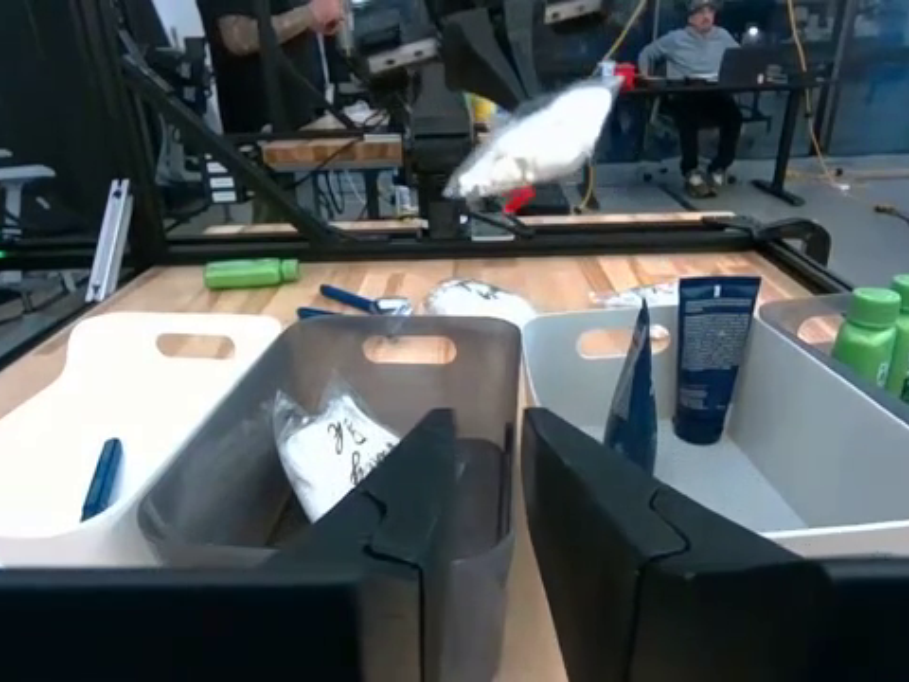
**Question:** What is the remaining forward travel for the fingers to reach the dark tube, in centimeters? Number only.
**Answer:** 23.4

**Question:** If the gripper were to line up with the dark tube, would it shift left or right?
**Answer:** right

